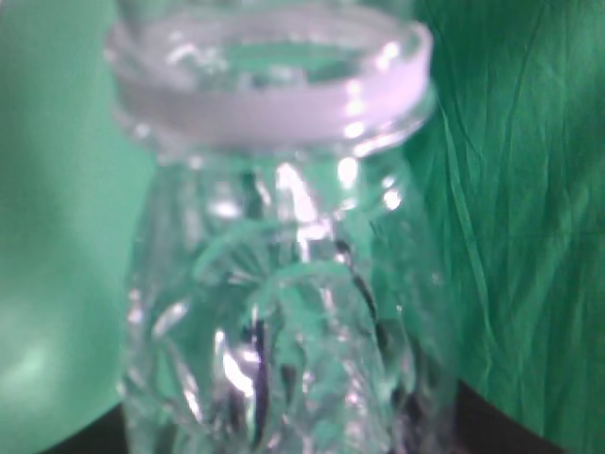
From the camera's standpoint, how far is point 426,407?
78mm

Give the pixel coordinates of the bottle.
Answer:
(273, 302)

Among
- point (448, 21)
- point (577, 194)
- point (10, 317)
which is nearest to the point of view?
point (10, 317)

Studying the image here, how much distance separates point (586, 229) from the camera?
347mm

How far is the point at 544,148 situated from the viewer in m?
0.363

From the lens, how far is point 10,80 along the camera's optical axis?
14.9 cm

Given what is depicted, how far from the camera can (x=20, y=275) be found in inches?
5.84

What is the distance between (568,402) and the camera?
13.45 inches

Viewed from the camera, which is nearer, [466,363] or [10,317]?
[10,317]

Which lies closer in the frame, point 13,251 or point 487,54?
point 13,251

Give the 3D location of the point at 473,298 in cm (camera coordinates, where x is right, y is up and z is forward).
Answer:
(13.7, -7.2, 37.9)

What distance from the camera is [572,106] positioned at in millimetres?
357

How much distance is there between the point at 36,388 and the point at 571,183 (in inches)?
14.22

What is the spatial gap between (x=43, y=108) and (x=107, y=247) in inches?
2.11

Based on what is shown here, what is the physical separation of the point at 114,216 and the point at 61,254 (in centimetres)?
2.5

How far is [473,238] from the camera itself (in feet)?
1.252

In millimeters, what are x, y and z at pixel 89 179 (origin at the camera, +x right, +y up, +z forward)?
(-79, 11, 171)

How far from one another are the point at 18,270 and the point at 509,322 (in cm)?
33.9
